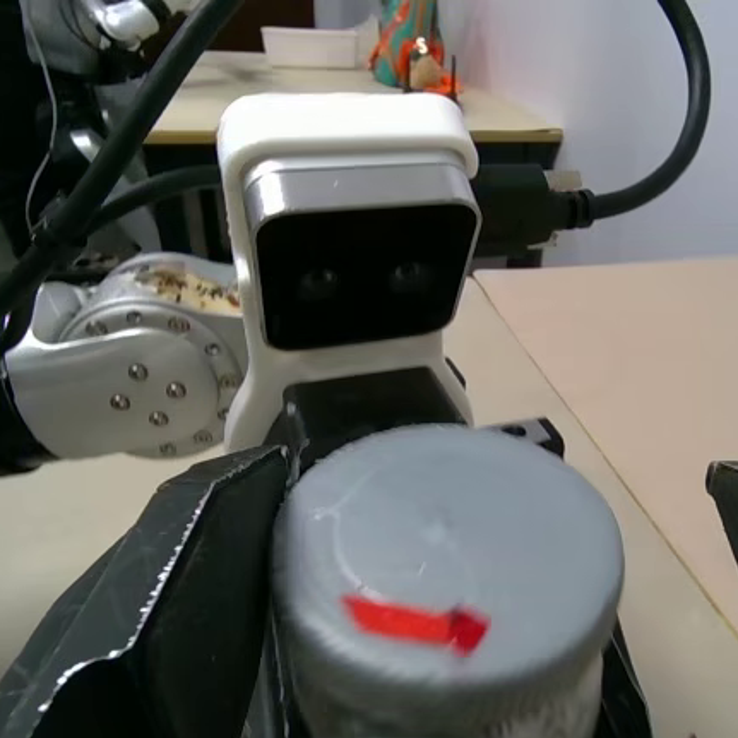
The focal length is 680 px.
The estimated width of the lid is 43 mm.
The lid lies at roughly 84 mm from the camera.
